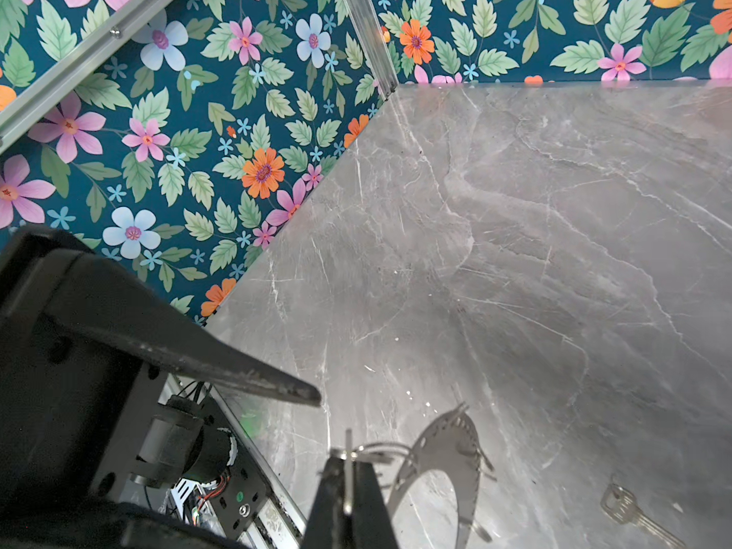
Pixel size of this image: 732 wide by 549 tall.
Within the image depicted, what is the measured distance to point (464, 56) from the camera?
694 millimetres

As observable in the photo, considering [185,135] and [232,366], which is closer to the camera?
[232,366]

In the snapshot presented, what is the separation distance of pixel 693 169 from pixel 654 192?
0.047m

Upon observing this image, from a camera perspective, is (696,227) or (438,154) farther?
(438,154)

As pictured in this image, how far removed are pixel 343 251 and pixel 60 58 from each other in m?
0.484

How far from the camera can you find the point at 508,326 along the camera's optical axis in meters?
0.412

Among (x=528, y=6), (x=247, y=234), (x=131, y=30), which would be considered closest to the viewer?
(x=131, y=30)

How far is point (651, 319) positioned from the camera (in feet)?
1.179

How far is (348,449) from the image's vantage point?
40.0 centimetres

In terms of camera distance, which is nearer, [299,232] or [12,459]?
[12,459]

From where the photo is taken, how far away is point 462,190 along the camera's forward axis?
0.556 metres

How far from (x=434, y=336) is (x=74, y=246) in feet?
1.277

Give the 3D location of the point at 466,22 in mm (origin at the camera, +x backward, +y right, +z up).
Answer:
(-642, 181, 432)

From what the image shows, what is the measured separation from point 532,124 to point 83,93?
69.4cm

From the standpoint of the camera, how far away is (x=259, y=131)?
696 millimetres

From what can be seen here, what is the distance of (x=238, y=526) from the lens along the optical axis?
0.411m

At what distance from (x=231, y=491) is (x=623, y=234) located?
22.15 inches

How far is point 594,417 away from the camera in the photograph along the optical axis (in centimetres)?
33.5

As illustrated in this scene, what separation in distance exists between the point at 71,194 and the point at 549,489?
72.7 centimetres

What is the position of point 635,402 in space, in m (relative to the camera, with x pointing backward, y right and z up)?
(-0.329, 0.245, -0.110)

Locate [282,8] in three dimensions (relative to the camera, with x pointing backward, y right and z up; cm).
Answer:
(-65.0, -16.1, 47.6)

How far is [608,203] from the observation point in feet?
1.458

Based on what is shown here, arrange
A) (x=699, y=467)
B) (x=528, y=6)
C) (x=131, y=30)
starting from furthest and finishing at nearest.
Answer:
(x=528, y=6) > (x=131, y=30) > (x=699, y=467)
